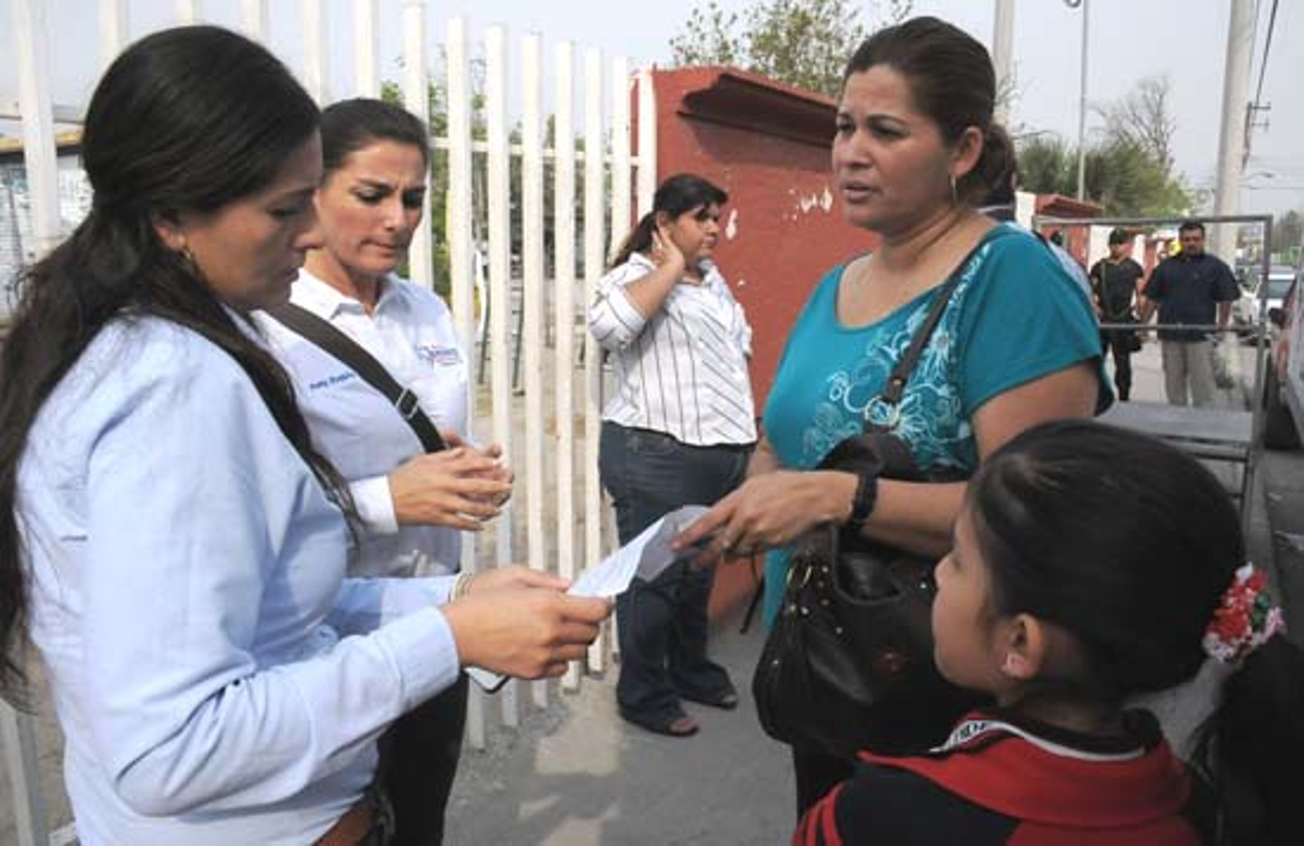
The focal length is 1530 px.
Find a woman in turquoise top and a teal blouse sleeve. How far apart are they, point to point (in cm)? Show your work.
Woman in turquoise top: at (880, 309), depth ≈ 167.8 cm
Teal blouse sleeve: at (1020, 323), depth ≈ 153.7 cm
Offset in the image plane ≈ 12.2 cm
Depth offset = 167.8 − 153.7 = 14.1 cm
Total distance = √(offset in the image plane² + depth offset²) = √(12.2² + 14.1²) = 18.6 cm
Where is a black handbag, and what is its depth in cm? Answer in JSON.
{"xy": [861, 619], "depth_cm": 151.6}
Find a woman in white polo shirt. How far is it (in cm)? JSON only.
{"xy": [371, 420], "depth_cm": 180.9}
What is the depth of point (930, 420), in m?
1.582
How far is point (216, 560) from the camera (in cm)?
117.4
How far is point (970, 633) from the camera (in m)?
1.335
